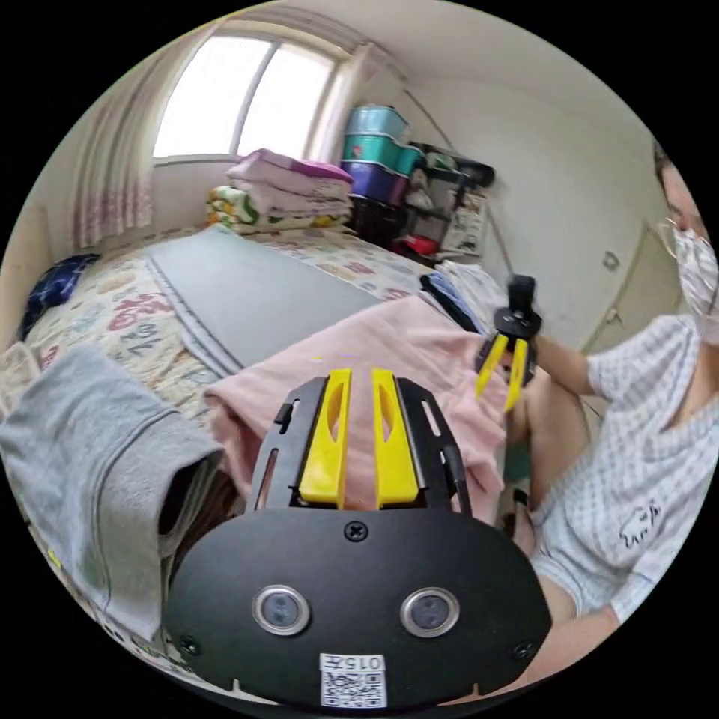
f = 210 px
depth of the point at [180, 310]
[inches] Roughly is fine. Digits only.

17

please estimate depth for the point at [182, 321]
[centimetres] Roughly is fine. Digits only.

41

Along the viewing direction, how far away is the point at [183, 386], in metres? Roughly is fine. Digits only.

0.30

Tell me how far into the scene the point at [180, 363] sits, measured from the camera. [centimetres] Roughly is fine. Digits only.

33

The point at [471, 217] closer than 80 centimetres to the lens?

No.

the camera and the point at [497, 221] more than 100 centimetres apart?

Yes.

